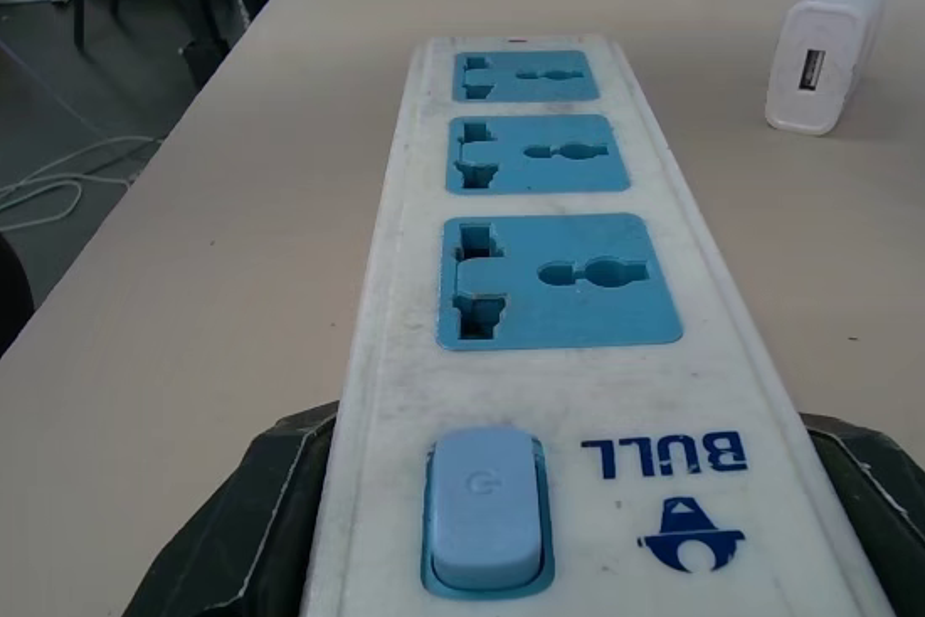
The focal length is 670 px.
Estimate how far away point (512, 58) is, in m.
0.156
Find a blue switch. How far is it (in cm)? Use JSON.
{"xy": [486, 545], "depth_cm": 6.1}
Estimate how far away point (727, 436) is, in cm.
7.2
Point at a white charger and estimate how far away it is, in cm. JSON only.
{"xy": [831, 31], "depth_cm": 18.4}
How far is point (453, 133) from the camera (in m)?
0.127
